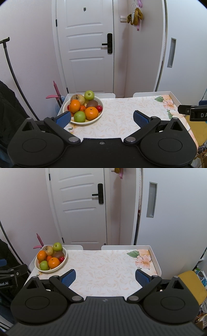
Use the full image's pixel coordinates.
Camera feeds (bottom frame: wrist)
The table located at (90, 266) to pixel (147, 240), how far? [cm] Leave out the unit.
38.0
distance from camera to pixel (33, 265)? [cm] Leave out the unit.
42.0
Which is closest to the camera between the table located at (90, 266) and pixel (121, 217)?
table located at (90, 266)
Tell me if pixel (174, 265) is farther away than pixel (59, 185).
No.
